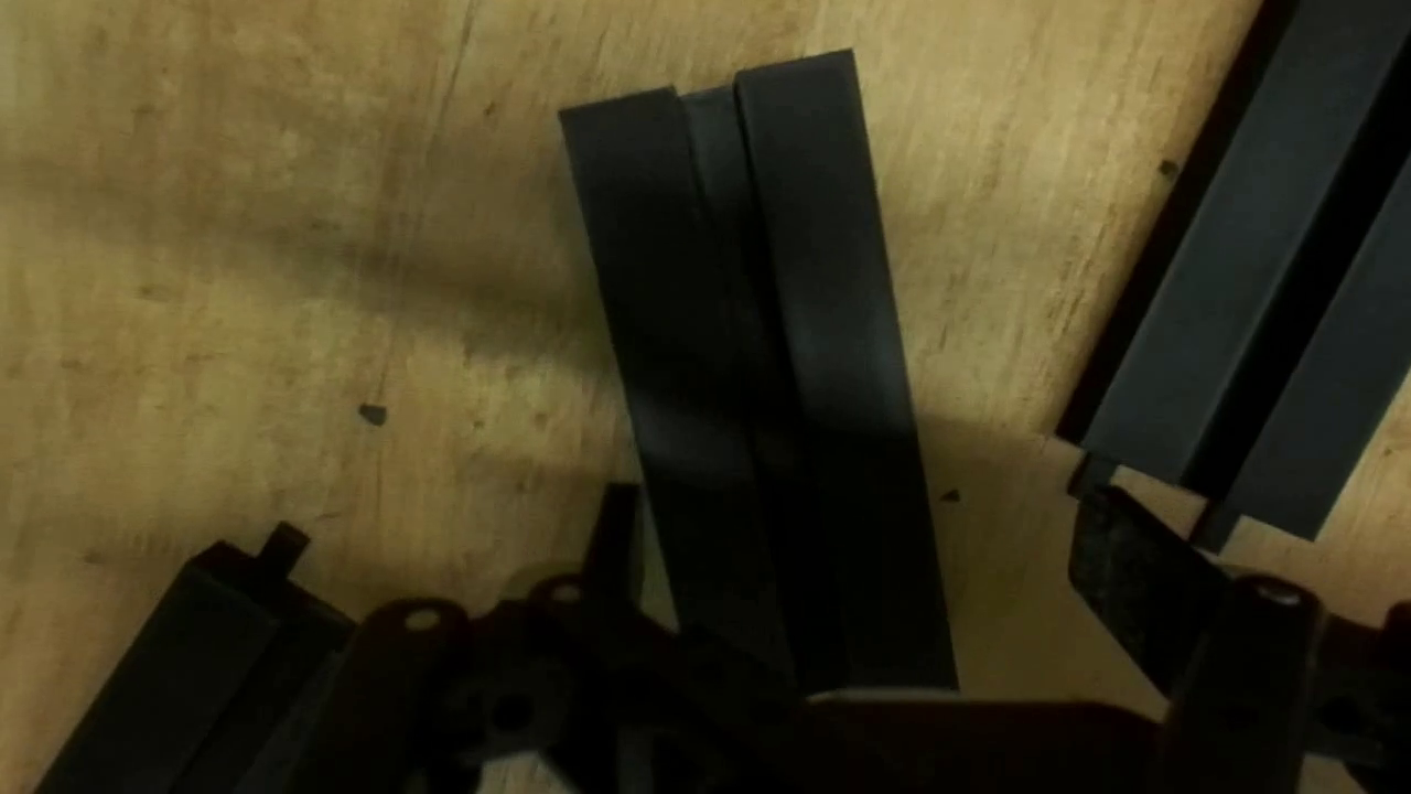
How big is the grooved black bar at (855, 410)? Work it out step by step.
Actual size: about 14.6 cm
Endpoints: (792, 61), (905, 684)
Apparent size = sqrt((905 - 792)^2 + (684 - 61)^2) = 633 px
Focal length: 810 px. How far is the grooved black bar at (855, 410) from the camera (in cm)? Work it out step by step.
Distance = focal length * actual size / apparent size = 810 * 14.6 / 633 = 18.7 cm
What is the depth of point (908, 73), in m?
0.186
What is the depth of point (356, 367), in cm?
19.3
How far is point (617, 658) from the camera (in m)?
0.095
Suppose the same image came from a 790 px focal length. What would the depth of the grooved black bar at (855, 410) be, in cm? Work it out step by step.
Distance = focal length * actual size / apparent size = 790 * 14.6 / 633 = 18.2 cm
